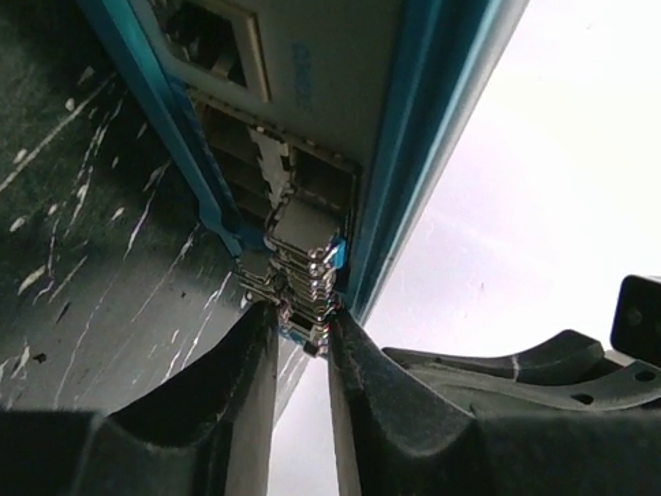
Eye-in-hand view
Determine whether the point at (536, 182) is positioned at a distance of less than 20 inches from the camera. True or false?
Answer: false
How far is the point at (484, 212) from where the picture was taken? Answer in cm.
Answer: ~76.2 centimetres
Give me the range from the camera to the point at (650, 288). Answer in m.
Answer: ~0.295 metres
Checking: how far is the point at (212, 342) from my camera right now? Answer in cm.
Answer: ~20.7 centimetres
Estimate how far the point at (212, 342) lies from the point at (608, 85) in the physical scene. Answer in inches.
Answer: ~25.9 inches
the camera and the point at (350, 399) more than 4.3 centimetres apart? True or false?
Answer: true
